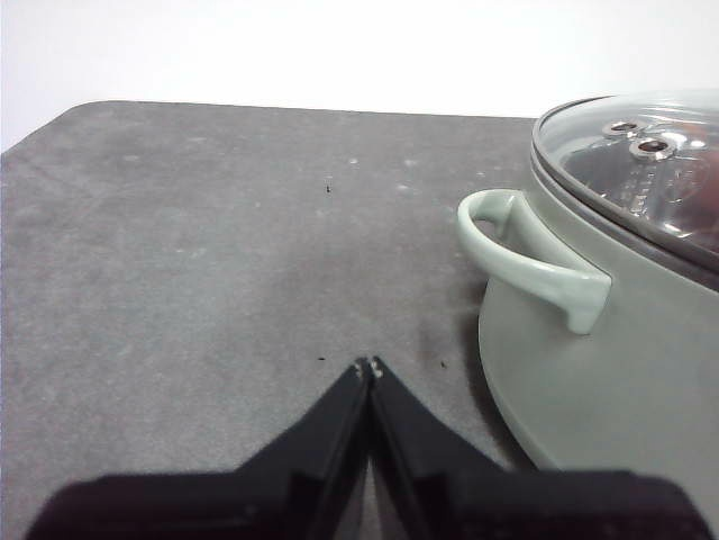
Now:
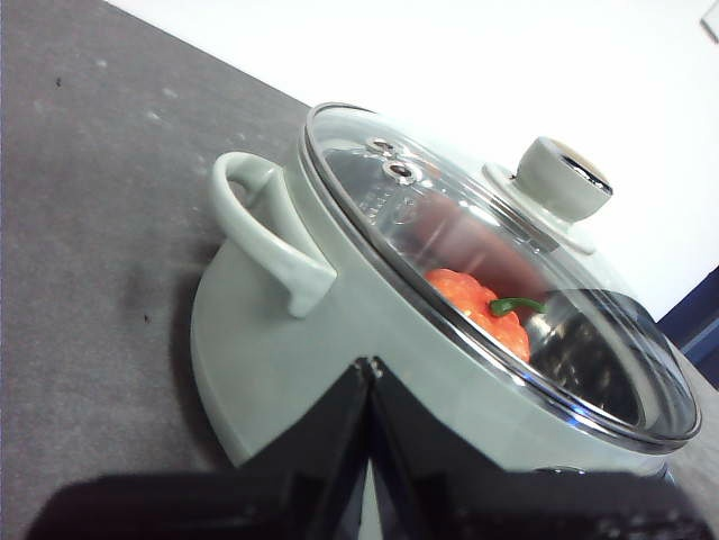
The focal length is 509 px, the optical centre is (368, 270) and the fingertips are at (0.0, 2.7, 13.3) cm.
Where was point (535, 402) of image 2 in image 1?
out of view
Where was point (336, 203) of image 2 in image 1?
[587, 206]
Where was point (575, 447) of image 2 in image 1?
out of view
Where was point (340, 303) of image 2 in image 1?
[627, 309]
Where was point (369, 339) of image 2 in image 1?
[677, 341]
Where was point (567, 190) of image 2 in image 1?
out of view
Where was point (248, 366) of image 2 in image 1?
[548, 392]
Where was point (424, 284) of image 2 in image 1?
out of view
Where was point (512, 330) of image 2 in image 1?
out of view
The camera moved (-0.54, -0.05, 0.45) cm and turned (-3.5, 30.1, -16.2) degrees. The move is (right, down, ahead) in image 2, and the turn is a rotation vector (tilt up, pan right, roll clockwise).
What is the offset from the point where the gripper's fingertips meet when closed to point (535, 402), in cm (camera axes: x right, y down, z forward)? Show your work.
In image 1: out of view, so can't triangulate
Estimated depth ≈ 17.0 cm
Right of the camera = (x − centre x) × depth ÷ focal length = (535 − 368) × 17.0 ÷ 509 = 5.6 cm
Down from the camera = (y − centre y) × depth ÷ focal length = (402 − 270) × 17.0 ÷ 509 = 4.4 cm
From the fingertips = (right, down, depth) − fingertips = (5.6, 4.4, 17.0) − (0.0, 2.7, 13.3) = (5.6, 1.7, 3.7) cm
Would the fingertips close on that exact spot? no
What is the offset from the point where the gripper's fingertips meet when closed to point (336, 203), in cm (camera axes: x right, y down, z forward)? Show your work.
In image 1: (587, 206)
Lens distortion: small
Corrected for the turn = (587, 206) rotated by (3.5, -30.1, 16.2) degrees = (323, 203)
Shift in x = 323 − 336 = -13 px
Pixels from centre = 323 − 368 = -45 px
Depth = (focal length × move right − pixels from centre × move ahead) ÷ shift = (509 × (-0.54) − (-45) × 0.45) ÷ (-13) = (-274.86 − (-20.25)) ÷ (-13) = -254.61 ÷ (-13) = 19.6 cm
Right of the camera = (x − centre x) × depth ÷ focal length = (336 − 368) × 19.6 ÷ 509 = -1.2 cm
Down from the camera = (y − centre y) × depth ÷ focal length = (203 − 270) × 19.6 ÷ 509 = -2.6 cm
From the fingertips = (right, down, depth) − fingertips = (-1.2, -2.6, 19.6) − (0.0, 2.7, 13.3) = (-1.2, -5.3, 6.3) cm
Would the fingertips close on that exact spot? no
